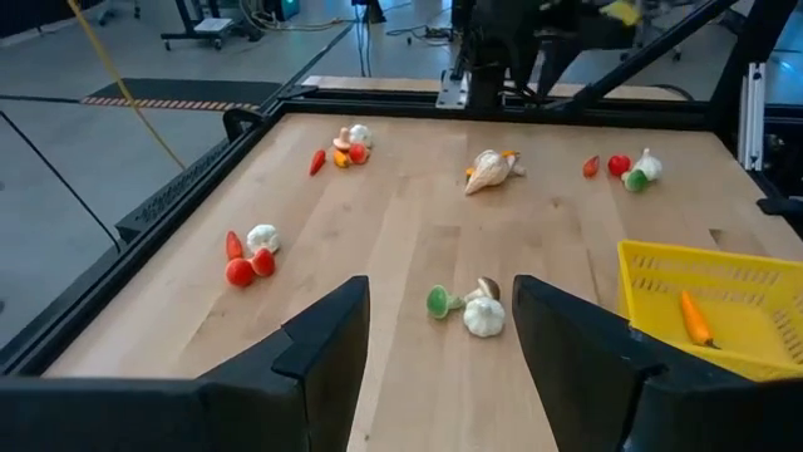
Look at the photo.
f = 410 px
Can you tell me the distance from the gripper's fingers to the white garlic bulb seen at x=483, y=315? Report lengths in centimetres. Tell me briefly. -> It measures 26.2 centimeters.
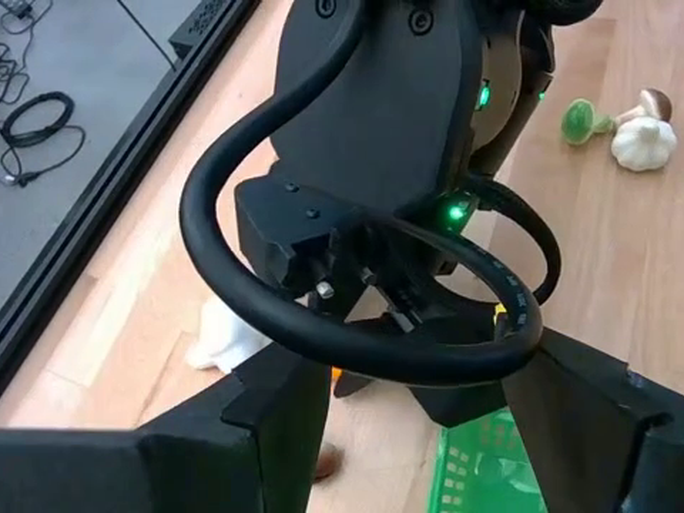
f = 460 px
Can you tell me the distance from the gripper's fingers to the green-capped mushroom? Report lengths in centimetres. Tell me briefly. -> It measures 27.3 centimeters.
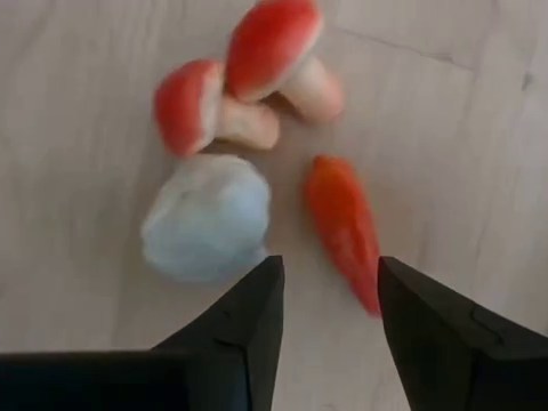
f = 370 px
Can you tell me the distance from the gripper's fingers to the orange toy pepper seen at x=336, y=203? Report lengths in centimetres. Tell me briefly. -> It measures 2.0 centimeters.
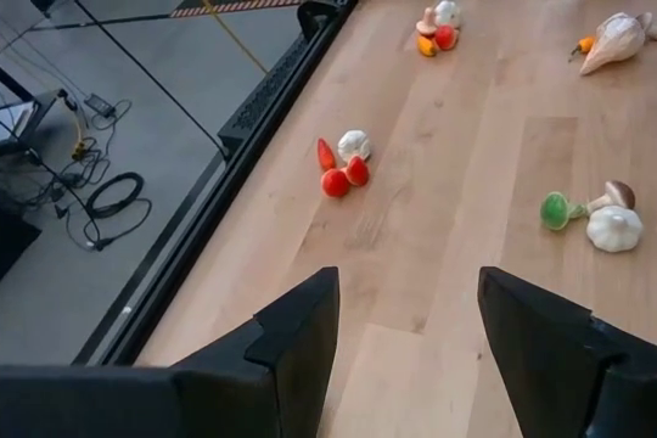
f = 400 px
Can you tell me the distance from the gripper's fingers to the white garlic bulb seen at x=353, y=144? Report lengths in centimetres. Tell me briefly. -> It measures 32.9 centimeters.
